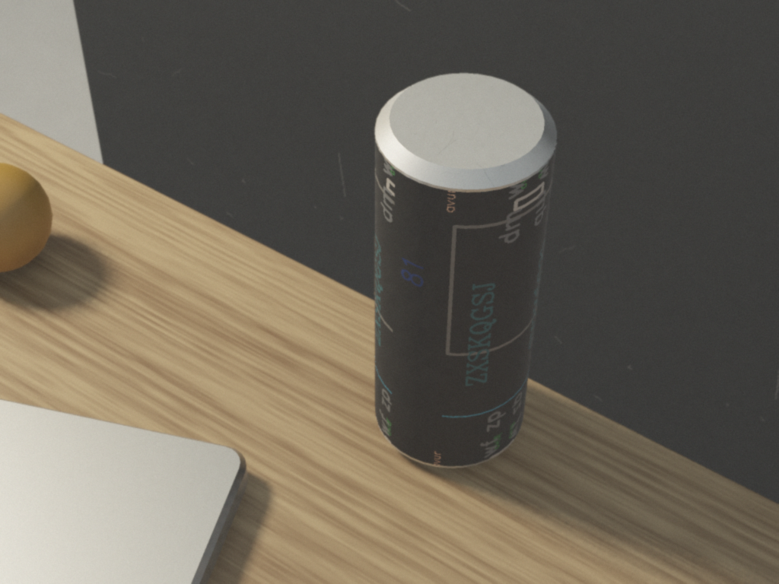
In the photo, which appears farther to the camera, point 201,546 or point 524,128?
point 201,546

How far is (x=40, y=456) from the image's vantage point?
0.457 m

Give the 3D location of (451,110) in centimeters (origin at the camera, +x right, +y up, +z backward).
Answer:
(1.8, 5.3, -39.4)

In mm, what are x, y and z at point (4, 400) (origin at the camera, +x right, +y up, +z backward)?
(-135, -38, -475)

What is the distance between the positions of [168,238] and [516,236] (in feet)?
0.664

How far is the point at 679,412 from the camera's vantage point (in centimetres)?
97.0

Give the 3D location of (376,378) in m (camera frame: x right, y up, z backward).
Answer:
(-0.004, -0.030, -0.462)

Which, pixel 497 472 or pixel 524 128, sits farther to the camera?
pixel 497 472

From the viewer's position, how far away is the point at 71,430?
465mm

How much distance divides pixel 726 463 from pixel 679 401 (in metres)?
0.059

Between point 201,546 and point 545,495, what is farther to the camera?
point 545,495

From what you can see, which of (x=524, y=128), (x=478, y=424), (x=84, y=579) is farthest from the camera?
(x=478, y=424)

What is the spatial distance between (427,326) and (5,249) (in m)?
0.186

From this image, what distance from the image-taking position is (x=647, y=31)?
790 mm

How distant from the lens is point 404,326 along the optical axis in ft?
1.390

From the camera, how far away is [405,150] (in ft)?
1.252

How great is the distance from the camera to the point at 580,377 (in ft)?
3.320

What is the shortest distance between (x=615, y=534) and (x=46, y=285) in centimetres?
24.1

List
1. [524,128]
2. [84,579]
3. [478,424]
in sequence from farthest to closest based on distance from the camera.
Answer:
[478,424], [84,579], [524,128]

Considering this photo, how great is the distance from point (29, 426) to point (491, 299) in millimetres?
171

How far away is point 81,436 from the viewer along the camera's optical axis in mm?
463

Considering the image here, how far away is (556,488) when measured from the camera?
464 millimetres

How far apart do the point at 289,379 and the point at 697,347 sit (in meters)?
0.489
